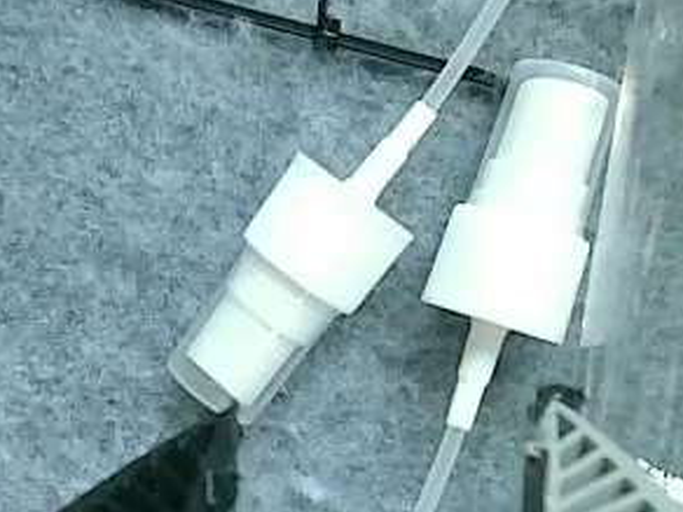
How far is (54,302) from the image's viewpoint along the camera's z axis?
183mm

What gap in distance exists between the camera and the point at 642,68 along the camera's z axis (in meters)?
0.18

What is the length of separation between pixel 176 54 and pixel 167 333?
0.159 feet

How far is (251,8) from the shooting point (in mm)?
183

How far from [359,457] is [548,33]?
7.8 cm

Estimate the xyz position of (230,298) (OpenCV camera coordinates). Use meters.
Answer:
(-0.018, 0.007, 0.168)

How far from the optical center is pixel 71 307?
18.3 centimetres

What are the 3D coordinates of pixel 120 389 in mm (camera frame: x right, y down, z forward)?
(-39, 23, 182)

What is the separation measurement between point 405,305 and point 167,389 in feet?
0.14

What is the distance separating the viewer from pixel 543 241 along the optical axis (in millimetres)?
164

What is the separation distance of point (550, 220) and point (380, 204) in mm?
31

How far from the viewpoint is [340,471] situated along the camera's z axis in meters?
0.18

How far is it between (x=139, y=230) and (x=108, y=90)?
0.03 meters

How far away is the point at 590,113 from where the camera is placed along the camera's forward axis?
166 mm

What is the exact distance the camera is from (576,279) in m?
0.17

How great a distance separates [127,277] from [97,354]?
1.5 cm

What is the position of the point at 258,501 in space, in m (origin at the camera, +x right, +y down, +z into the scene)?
(-0.014, 0.042, 0.180)

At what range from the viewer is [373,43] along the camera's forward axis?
0.593 feet
